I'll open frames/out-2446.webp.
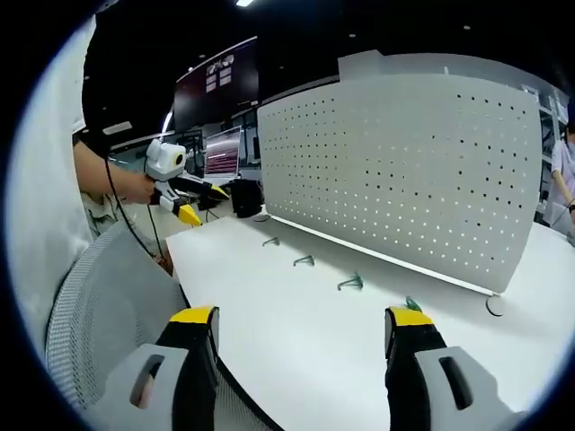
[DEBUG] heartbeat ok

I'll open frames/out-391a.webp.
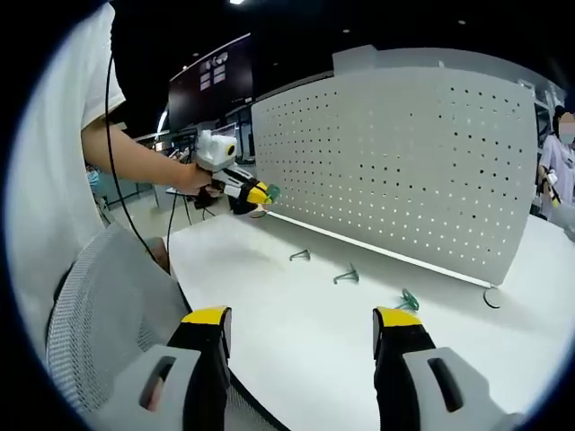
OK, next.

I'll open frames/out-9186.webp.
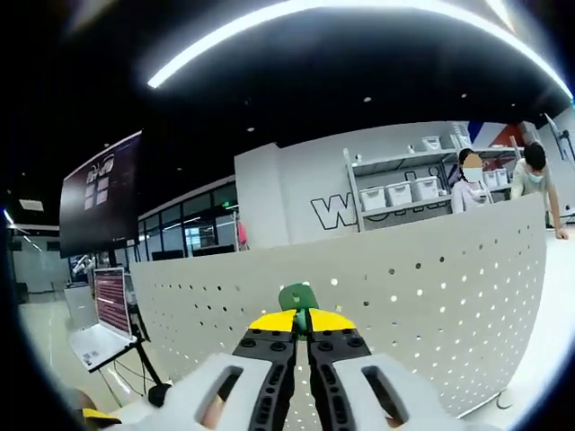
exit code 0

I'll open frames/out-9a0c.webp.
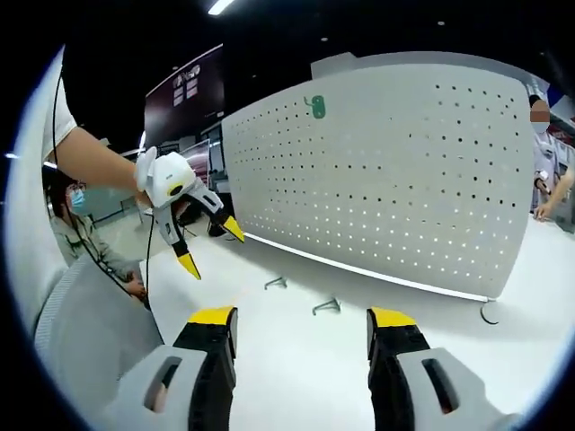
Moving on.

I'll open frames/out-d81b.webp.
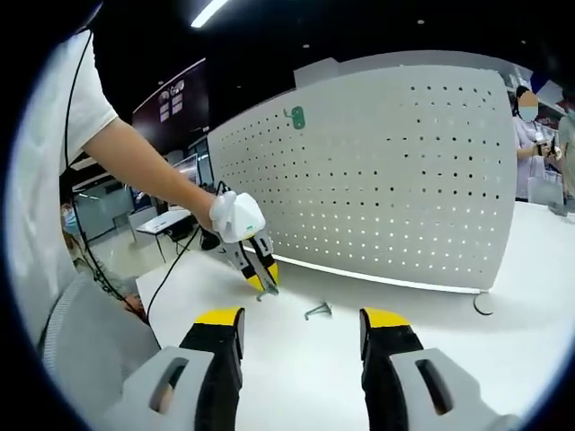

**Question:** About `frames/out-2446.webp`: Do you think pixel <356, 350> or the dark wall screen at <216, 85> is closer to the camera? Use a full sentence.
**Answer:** Pixel <356, 350> and the dark wall screen at <216, 85> differ in depth, and the closer of them is pixel <356, 350>.

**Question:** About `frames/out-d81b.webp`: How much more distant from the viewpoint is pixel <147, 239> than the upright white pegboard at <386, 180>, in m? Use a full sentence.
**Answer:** Relative to the camera, pixel <147, 239> is deeper than the upright white pegboard at <386, 180> by 2.815 m.

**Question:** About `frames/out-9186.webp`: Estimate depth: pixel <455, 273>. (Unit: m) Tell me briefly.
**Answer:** The distance from the camera to pixel <455, 273> is 0.128 m.

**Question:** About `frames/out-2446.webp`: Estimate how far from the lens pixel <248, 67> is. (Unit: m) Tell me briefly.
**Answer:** The camera depth at pixel <248, 67> is 0.563 m.

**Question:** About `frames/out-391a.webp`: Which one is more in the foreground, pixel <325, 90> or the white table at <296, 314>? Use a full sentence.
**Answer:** Checking pixel <325, 90> against the white table at <296, 314>, the one with less depth is the white table at <296, 314>.

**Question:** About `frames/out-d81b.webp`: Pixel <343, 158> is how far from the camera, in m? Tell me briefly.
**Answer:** Along the camera's viewing axis, pixel <343, 158> is 0.293 m out.

